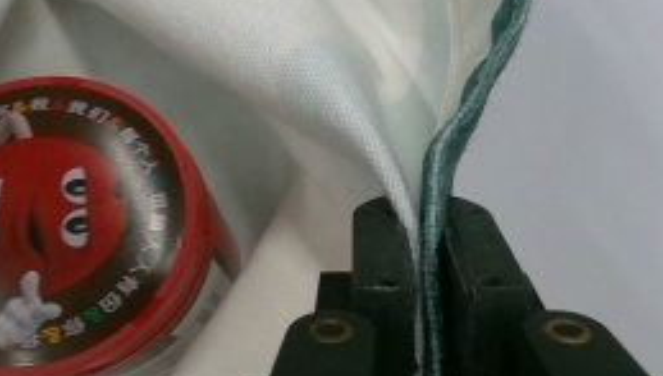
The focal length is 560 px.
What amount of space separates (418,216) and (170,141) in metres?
0.058

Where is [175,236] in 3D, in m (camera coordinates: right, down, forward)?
(-0.031, 0.010, 0.114)

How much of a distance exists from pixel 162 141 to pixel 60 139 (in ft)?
0.067

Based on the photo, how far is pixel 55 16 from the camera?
0.678 feet

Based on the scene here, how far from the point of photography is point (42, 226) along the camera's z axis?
0.368ft

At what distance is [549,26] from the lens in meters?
0.224

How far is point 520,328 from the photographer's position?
0.224ft

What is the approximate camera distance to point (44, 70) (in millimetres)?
203

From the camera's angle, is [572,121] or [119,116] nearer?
[119,116]

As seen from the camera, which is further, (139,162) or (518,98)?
(518,98)

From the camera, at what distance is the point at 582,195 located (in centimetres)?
20.0

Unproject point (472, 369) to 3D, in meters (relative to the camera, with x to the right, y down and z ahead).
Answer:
(0.019, 0.025, 0.074)

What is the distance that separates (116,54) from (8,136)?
0.096 metres

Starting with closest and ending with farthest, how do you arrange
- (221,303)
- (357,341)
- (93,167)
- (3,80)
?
(357,341) → (93,167) → (221,303) → (3,80)

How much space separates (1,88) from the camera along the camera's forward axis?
0.409 feet

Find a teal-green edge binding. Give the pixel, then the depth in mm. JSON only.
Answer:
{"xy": [454, 139], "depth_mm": 100}

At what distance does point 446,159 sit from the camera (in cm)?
9.8
